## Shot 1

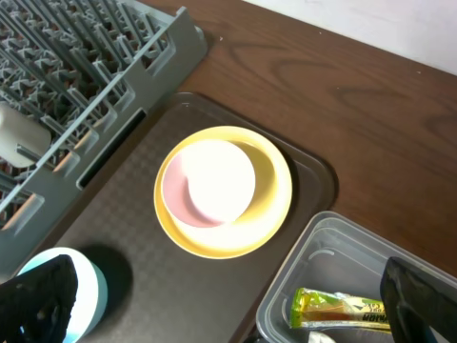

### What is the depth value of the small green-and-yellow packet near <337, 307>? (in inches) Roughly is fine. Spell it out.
Thirteen inches.

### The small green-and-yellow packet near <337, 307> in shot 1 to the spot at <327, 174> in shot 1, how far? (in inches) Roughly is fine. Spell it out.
Seven inches.

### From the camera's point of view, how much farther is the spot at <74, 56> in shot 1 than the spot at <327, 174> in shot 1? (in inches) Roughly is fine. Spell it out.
Four inches.

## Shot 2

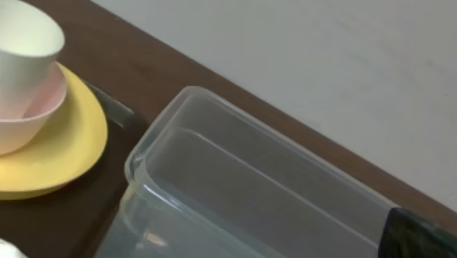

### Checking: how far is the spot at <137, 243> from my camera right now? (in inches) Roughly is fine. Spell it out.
Nine inches.

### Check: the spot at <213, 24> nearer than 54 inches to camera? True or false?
True.

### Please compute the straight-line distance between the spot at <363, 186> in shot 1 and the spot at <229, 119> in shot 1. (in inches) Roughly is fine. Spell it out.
Eight inches.

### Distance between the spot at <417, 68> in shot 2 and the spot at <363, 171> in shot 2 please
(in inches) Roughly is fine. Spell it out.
Six inches.

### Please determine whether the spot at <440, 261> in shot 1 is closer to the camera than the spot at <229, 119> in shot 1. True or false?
True.

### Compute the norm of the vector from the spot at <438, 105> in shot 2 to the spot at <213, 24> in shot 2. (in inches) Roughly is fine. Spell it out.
Twelve inches.

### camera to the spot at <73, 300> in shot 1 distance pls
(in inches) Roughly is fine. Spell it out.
Four inches.

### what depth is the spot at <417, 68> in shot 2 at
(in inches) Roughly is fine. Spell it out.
Twenty-three inches.

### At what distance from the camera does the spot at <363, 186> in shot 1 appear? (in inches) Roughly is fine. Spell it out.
Sixteen inches.

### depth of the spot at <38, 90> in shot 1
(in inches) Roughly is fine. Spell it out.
Twenty-one inches.

